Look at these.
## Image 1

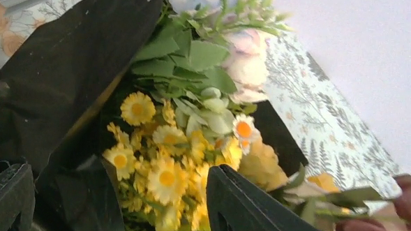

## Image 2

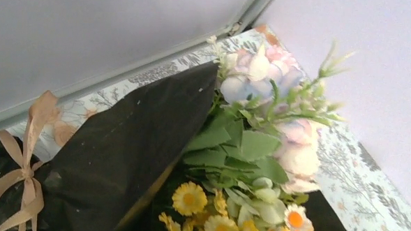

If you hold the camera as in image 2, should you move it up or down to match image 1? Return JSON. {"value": "down"}
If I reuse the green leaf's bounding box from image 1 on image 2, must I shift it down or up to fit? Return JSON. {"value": "down"}
